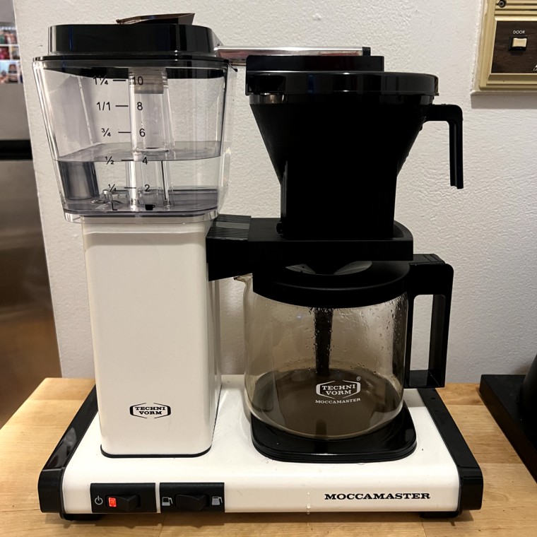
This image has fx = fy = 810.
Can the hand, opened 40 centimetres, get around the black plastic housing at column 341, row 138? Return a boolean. True
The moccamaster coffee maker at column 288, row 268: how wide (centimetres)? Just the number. 29.3
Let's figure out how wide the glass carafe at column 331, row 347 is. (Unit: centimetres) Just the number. 14.9
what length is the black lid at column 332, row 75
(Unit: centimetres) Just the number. 13.1
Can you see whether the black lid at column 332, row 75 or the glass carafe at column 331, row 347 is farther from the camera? glass carafe
